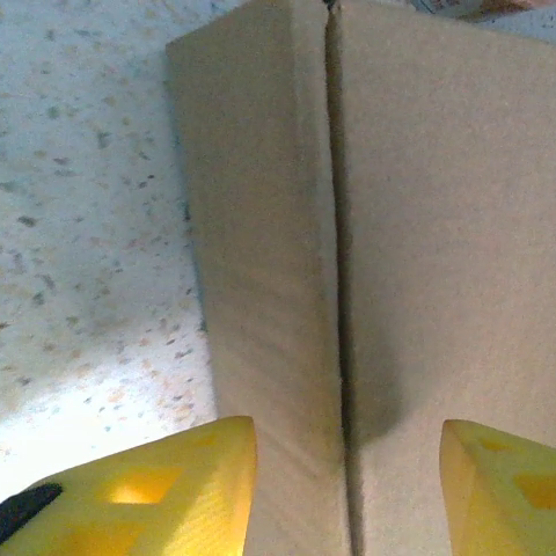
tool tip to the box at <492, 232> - 0.061 m
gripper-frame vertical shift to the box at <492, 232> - 0.032 m up
